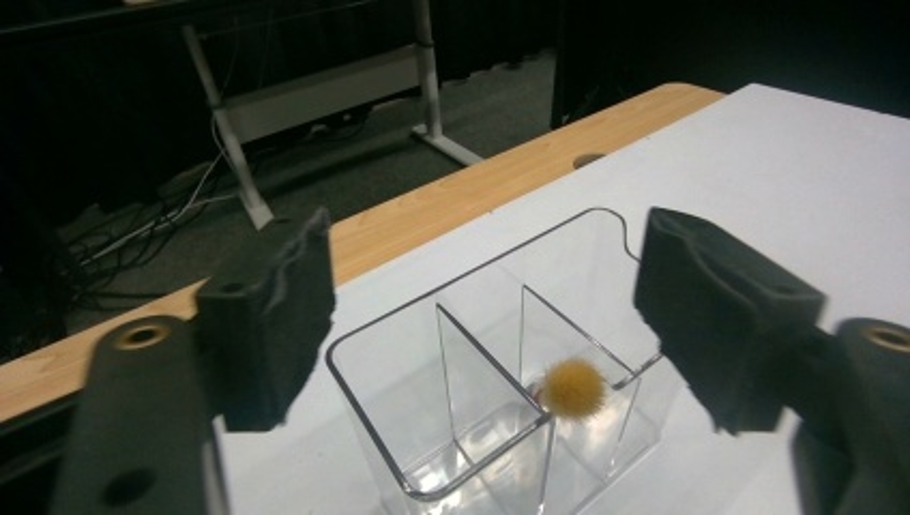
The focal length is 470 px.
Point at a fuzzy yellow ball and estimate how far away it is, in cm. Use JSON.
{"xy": [571, 387], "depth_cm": 8.9}
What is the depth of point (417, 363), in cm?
17.6
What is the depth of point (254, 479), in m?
0.220
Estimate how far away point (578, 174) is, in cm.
41.3
